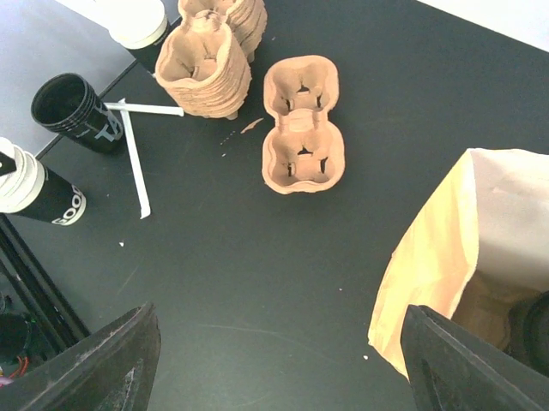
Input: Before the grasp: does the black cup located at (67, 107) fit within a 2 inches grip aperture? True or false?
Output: False
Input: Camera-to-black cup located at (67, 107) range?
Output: 20.2 inches
